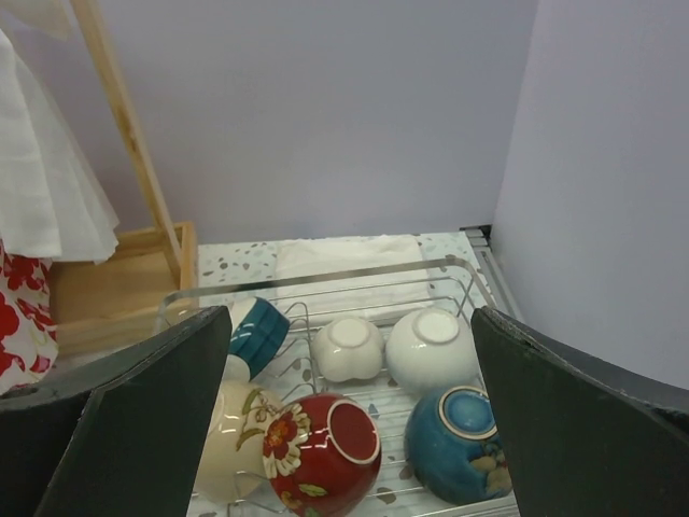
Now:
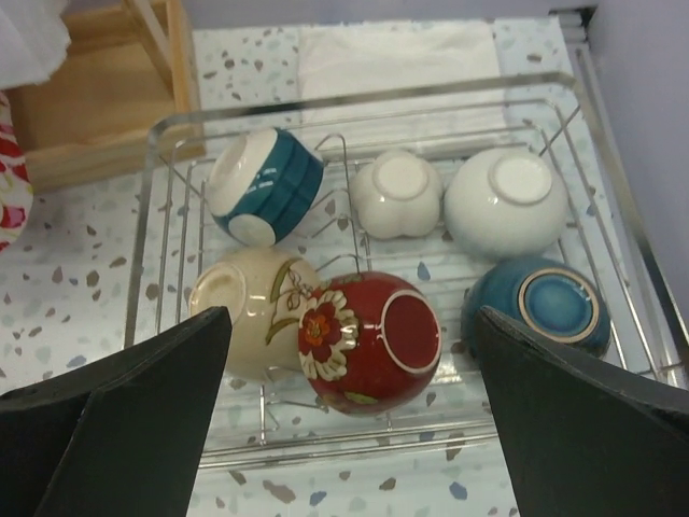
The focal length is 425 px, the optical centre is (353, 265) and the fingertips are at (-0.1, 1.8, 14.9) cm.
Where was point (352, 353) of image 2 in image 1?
[305, 447]
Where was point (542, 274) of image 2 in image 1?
[455, 390]
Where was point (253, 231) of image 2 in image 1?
[233, 368]
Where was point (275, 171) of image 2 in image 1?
[252, 325]
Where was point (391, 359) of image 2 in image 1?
[337, 451]
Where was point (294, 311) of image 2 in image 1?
[261, 423]
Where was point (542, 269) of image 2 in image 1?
[455, 387]
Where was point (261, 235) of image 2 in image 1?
[239, 372]
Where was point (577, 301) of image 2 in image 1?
[485, 409]
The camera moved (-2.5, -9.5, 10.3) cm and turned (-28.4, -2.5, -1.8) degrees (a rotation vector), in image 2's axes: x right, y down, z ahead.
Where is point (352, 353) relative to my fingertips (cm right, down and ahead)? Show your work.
In image 1: (305, 447)
Lens distortion: small
Without the rotation = (305, 447) rotated by (28.4, 2.5, 1.8) degrees = (325, 225)
Parallax in y = 225 - 353 = -128 px
Pixels from centre = 225 - 265 = -40 px
Depth = (focal length × move down - pixels from centre × move ahead) / parallax = (425 × (-9.5) - (-40) × 10.3) / (-128) = (-4037.5 - (-412)) / (-128) = -3625.5 / (-128) = 28.3 cm
Right of the camera = (x - centre x) × depth / focal length = (352 - 353) × 28.3 / 425 = -0.1 cm
Down from the camera = (y - centre y) × depth / focal length = (353 - 265) × 28.3 / 425 = 5.9 cm
From the fingertips = (right, down, depth) - fingertips = (-0.1, 5.9, 28.3) - (-0.1, 1.8, 14.9) = (0.0, 4.1, 13.4) cm
Between the fingers? no
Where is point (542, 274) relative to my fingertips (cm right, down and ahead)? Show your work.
In image 1: (455, 390)
Lens distortion: small
Without the rotation = (455, 390) rotated by (28.4, 2.5, 1.8) degrees = (472, 178)
Parallax in y = 178 - 274 = -96 px
Pixels from centre = 178 - 265 = -87 px
Depth = (focal length × move down - pixels from centre × move ahead) / parallax = (425 × (-9.5) - (-87) × 10.3) / (-96) = (-4037.5 - (-896.1)) / (-96) = -3141.4 / (-96) = 32.7 cm
Right of the camera ≈ 14.7 cm
Down from the camera ≈ 0.7 cm
From the fingertips = (right, down, depth) - fingertips = (14.7, 0.7, 32.7) - (-0.1, 1.8, 14.9) = (14.8, -1.1, 17.8) cm
Between the fingers? no
